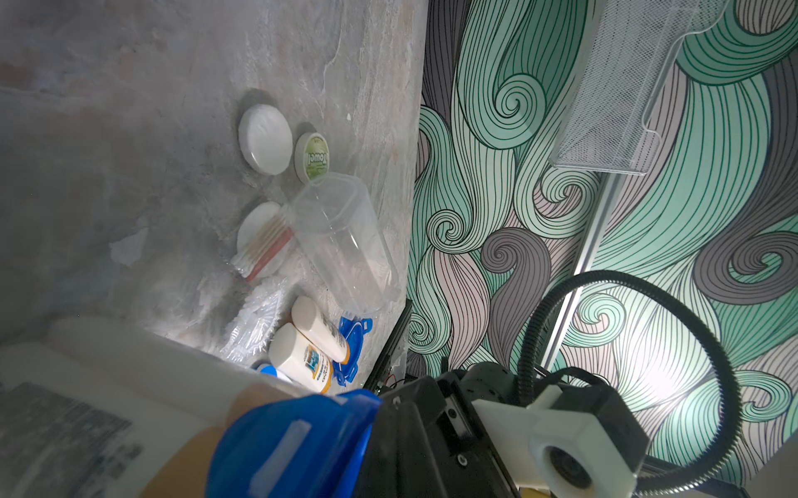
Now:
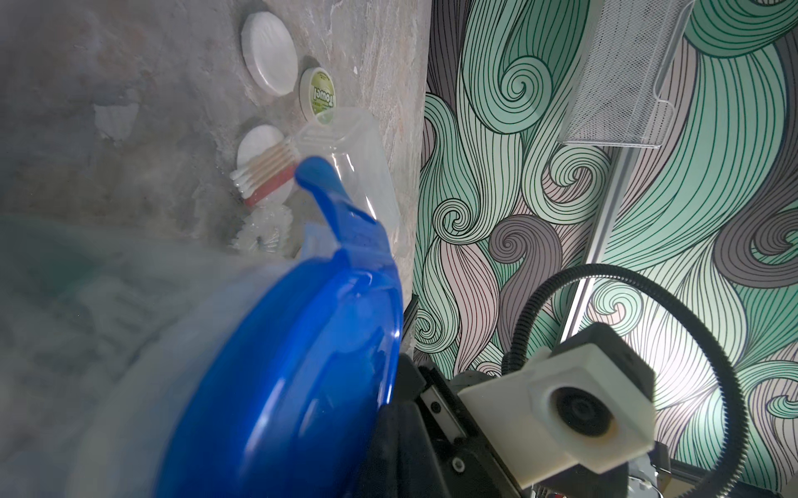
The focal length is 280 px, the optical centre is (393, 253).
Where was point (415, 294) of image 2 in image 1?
[409, 299]
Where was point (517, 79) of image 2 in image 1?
[511, 96]
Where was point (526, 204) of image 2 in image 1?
[518, 218]
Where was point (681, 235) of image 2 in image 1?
[663, 252]
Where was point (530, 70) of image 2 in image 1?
[525, 88]
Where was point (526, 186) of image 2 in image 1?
[518, 201]
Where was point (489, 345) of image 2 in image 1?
[479, 348]
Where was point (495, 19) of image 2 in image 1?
[491, 35]
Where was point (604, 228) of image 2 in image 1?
[592, 243]
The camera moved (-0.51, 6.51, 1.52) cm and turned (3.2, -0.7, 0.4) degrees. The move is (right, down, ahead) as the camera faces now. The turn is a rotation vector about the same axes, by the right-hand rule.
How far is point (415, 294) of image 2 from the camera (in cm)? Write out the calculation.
In image 1: (409, 299)
Lens distortion: small
With the camera's turn undone = (409, 299) rotated by (-3.2, 0.7, -0.4) degrees = (413, 315)
Parallax in y = 315 − 294 = 21 px
Pixels from centre = 315 − 253 = 62 px
Depth = (focal length × move down − pixels from centre × move ahead) / parallax = (280 × 6.51 − 62 × 1.52) / 21 = (1822.8 − 94.24) / 21 = 1728.56 / 21 = 82.3 cm
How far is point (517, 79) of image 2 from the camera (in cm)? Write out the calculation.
In image 1: (511, 96)
Lens distortion: small, but non-square pixels can throw off triangulation
Estimated depth ≈ 59.2 cm
